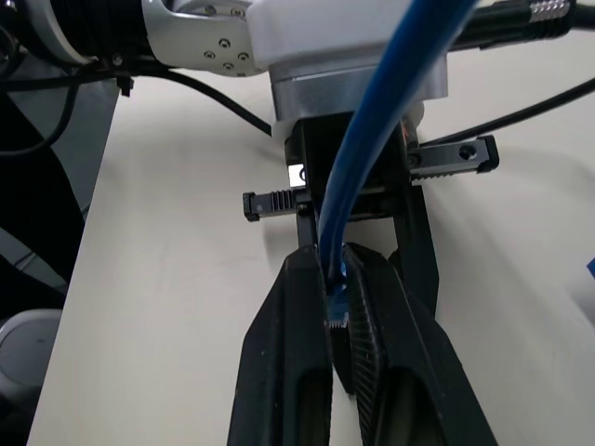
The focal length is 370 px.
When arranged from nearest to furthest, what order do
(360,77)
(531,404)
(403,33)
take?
(403,33), (360,77), (531,404)

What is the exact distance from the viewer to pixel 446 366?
6.2 centimetres

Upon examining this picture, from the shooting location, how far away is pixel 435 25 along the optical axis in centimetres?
4.7

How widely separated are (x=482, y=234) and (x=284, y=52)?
5.70 inches

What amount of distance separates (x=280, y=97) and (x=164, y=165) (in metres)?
0.16

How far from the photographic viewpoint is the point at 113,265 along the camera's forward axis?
199 millimetres

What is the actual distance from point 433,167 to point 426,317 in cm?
8.0

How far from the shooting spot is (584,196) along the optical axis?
0.19 m

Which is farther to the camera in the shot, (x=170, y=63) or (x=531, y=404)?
(x=170, y=63)

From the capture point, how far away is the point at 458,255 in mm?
181

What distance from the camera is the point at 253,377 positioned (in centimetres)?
6.1

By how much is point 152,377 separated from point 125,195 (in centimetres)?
11.9

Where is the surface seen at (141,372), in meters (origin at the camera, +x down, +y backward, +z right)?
(0.067, -0.162, -0.067)

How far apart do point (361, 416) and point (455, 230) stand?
139 millimetres

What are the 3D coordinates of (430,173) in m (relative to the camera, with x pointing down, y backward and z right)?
(-0.019, -0.137, 0.052)

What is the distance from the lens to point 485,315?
16.0cm

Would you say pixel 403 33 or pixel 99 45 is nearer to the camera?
pixel 403 33

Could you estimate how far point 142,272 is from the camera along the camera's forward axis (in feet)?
0.64

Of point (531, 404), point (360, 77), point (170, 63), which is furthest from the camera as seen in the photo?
point (170, 63)

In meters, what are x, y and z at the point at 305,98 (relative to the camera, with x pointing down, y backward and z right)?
(-0.034, -0.101, 0.004)

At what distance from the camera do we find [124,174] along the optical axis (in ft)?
0.79

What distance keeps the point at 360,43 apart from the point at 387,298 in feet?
0.21
